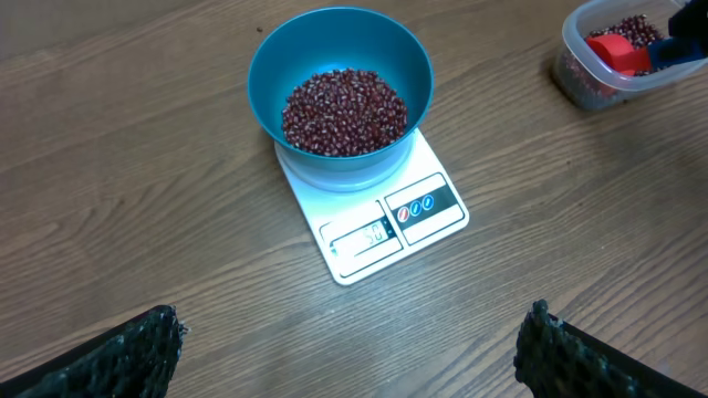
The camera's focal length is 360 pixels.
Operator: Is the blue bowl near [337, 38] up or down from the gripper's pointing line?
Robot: up
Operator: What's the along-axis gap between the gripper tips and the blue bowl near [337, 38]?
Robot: 34.1 centimetres
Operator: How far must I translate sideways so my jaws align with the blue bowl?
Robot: left: 1.8 centimetres
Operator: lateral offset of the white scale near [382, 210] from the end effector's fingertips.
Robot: right: 2.7 centimetres
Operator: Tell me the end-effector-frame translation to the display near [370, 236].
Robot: right: 1.5 centimetres / down: 11.7 centimetres / forward: 23.5 centimetres
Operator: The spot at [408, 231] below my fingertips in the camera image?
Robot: no
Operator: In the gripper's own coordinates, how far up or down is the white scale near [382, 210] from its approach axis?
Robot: down: 9.8 centimetres
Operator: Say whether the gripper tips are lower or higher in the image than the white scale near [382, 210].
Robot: lower
